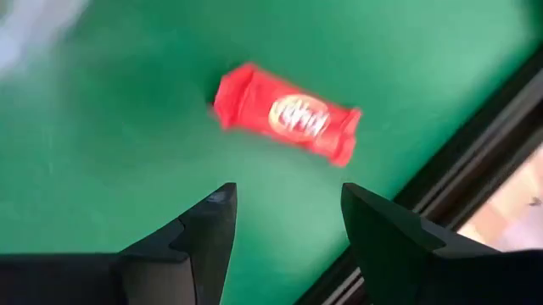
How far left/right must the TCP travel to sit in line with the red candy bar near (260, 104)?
1.7 centimeters left, more or less.
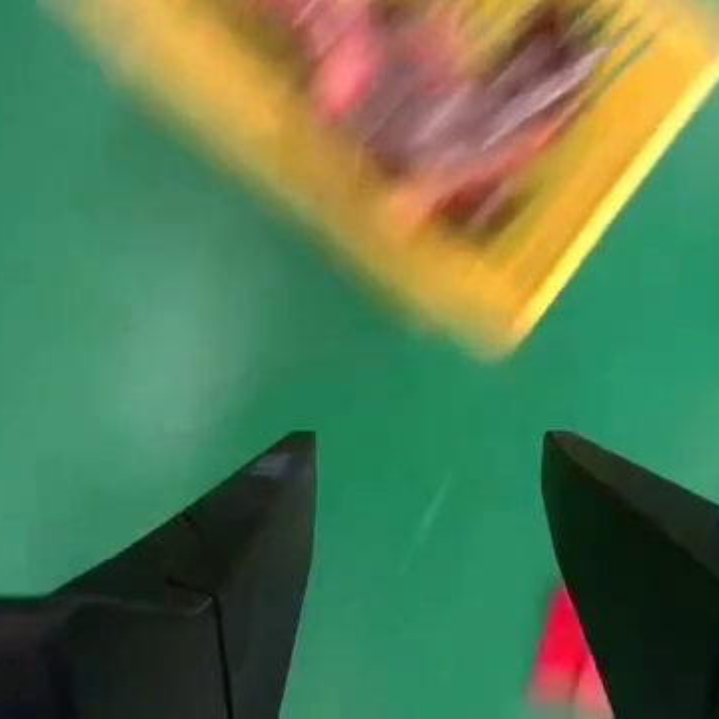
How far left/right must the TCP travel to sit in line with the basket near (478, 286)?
1.5 centimeters right, more or less.
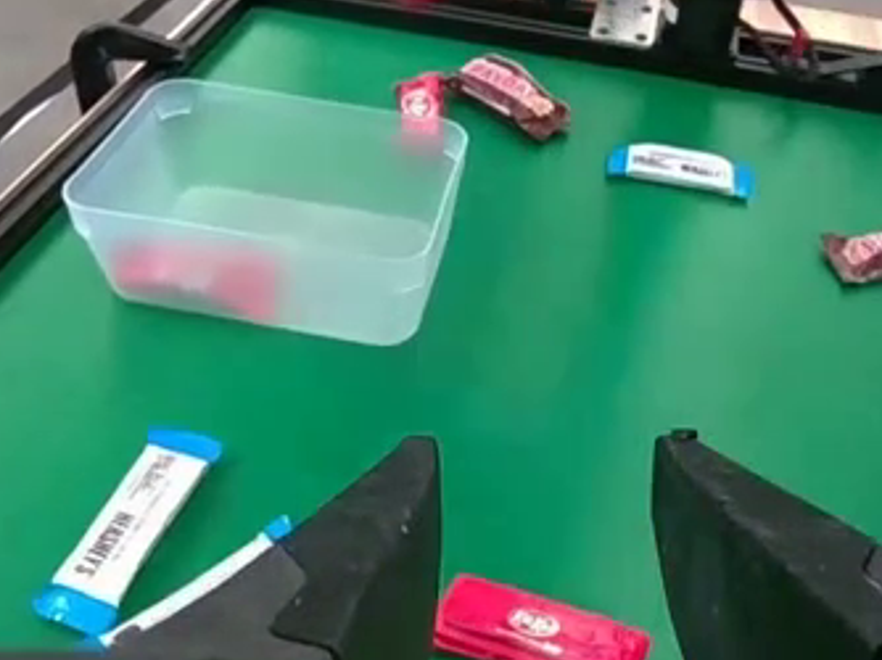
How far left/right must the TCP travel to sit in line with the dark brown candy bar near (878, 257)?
22.2 centimeters right, more or less.
